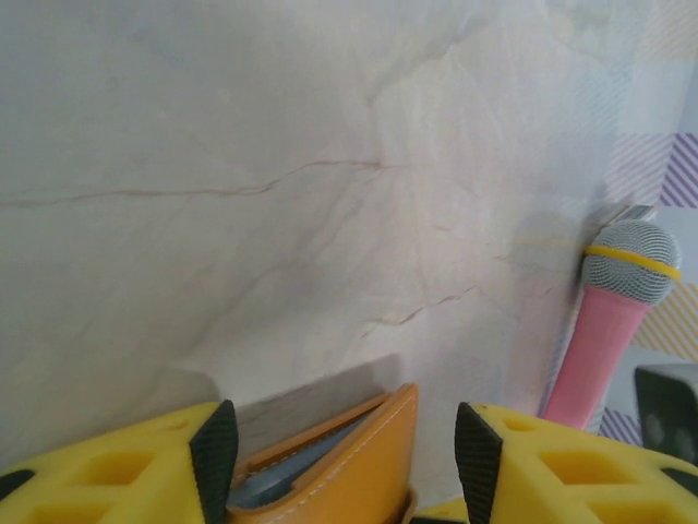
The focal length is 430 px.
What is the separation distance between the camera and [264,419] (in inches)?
4.13

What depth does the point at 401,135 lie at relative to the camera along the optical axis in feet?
0.396

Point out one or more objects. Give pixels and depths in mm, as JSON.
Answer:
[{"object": "pink toy microphone", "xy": [611, 328], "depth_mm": 260}]

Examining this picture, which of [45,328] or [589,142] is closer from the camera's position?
[45,328]

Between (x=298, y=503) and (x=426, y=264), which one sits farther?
(x=426, y=264)

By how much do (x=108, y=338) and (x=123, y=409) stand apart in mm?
15

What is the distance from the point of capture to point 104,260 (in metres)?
0.071

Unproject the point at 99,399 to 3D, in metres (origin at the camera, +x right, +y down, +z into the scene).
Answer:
(-0.043, 0.024, 0.075)

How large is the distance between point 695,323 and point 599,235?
0.342 m

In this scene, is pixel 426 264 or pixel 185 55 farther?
pixel 426 264

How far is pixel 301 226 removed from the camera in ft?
0.330

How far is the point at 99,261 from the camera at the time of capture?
7.0 cm

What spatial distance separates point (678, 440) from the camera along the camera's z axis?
0.137 meters

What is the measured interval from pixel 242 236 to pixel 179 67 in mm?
33

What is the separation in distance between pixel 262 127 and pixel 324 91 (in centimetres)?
1.9

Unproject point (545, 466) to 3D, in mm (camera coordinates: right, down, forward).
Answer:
(30, 30, 63)

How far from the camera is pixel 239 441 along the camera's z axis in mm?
100

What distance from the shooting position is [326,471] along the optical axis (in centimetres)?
9.7
